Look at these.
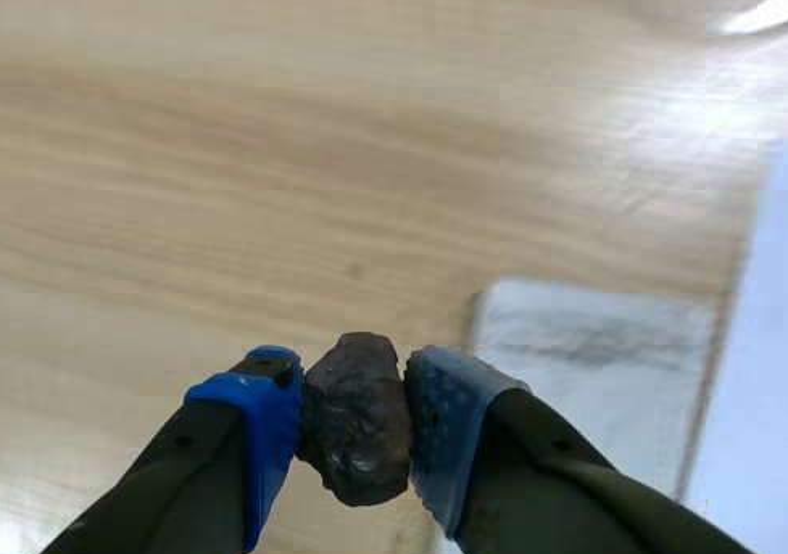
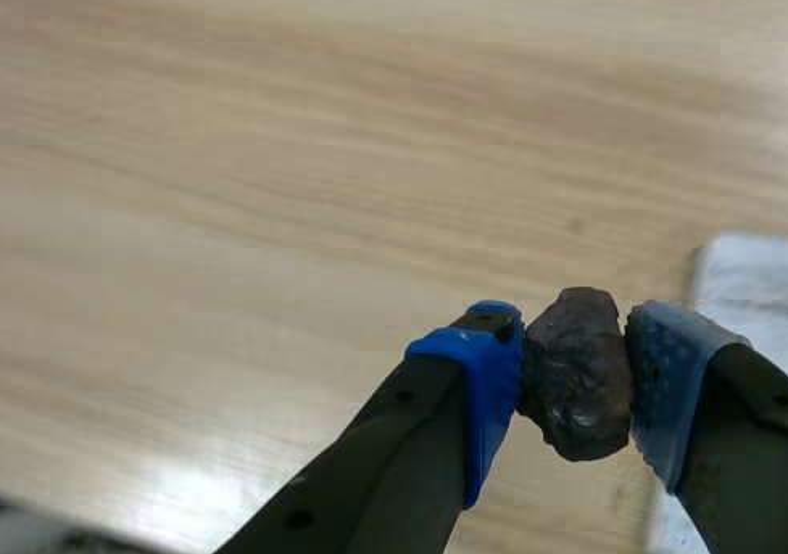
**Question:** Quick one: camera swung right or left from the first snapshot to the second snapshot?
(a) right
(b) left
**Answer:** (b) left

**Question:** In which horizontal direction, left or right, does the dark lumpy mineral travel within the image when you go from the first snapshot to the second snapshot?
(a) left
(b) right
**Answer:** (b) right

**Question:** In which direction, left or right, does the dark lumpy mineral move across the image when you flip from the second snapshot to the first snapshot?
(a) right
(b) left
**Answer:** (b) left

